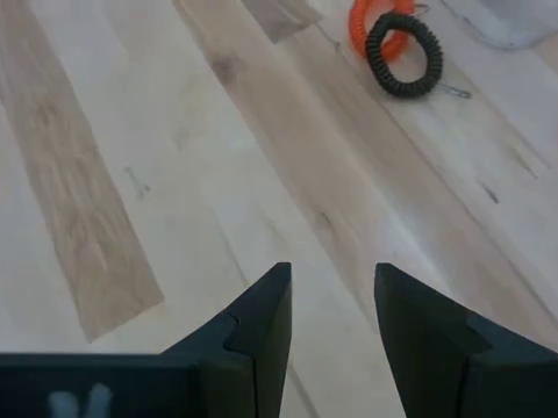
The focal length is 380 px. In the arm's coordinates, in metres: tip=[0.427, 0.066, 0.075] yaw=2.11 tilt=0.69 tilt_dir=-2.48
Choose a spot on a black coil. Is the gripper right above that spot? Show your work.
Black coil: at (393, 21)
Spot straight below the gripper: (334, 302)
Offset right in the picture ≈ 0.039 m
Offset up in the picture ≈ 0.163 m
Picture right, in the arm's axes = (cos(yaw), sin(yaw)) = (cos(2.11), sin(2.11)) = (-0.513, 0.858)
Picture up, in the arm's axes = (-sin(yaw), cos(yaw)) = (-0.858, -0.513)
Move = offset right × picture right + offset up × picture up = 0.039 × (-0.513, 0.858) + 0.163 × (-0.858, -0.513) = (-0.160, -0.050) m
Goal = tip + move = (0.427, 0.066) + (-0.160, -0.050) = (0.267, 0.016) m
Distance to move = √((-0.160)² + (-0.050)²) = 0.168 m
Lined up (within 0.02 m)? 0.168 ≥ 0.02, so no
